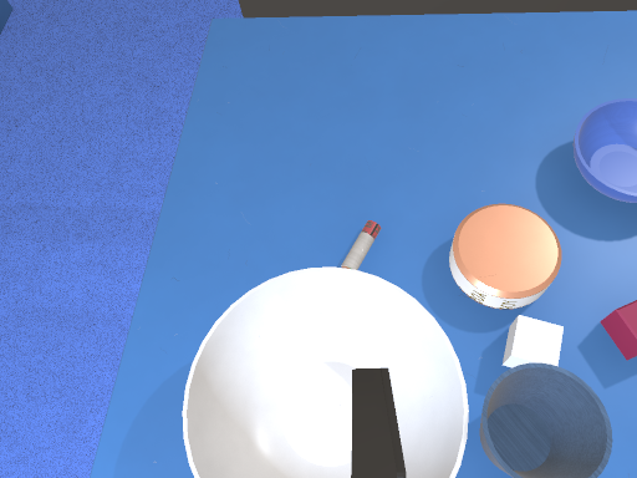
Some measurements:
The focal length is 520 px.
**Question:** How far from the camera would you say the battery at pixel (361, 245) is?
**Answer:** Roughly 456mm.

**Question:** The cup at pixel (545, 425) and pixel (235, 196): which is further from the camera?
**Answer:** That's pixel (235, 196).

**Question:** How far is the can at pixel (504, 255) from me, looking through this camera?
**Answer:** 415mm from the camera.

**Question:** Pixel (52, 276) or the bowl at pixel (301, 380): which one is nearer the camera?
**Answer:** The bowl at pixel (301, 380) sits closer.

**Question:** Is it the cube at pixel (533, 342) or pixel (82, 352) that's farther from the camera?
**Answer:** Pixel (82, 352).

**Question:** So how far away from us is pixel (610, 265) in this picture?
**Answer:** Estimated at 438mm.

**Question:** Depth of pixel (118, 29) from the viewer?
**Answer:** The camera is 1861mm from pixel (118, 29).

